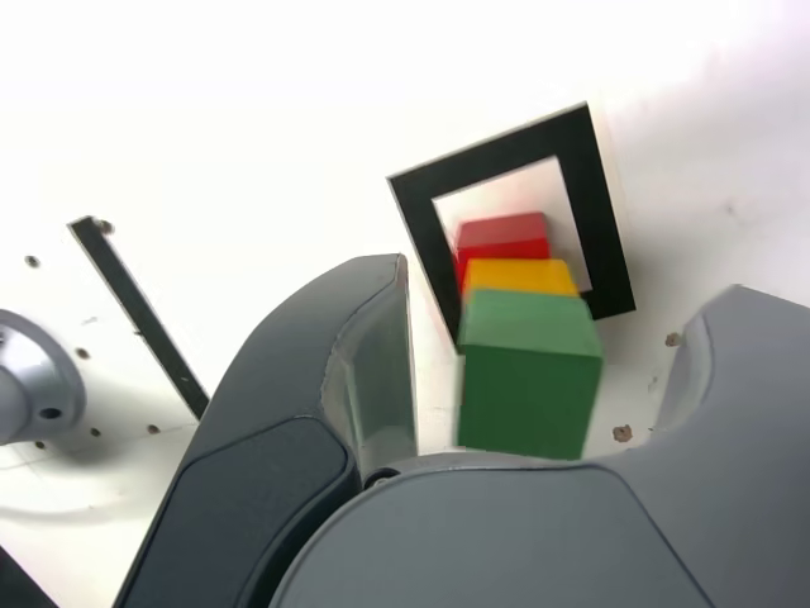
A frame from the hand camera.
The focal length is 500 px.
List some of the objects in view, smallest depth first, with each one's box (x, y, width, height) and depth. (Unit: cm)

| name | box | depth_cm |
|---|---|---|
| yellow cube | [463, 258, 115, 40] | 19.3 |
| red cube | [456, 212, 93, 79] | 21.2 |
| black square frame | [389, 104, 246, 238] | 22.3 |
| black strip | [68, 217, 141, 202] | 30.0 |
| gray round metal base | [0, 310, 86, 135] | 32.7 |

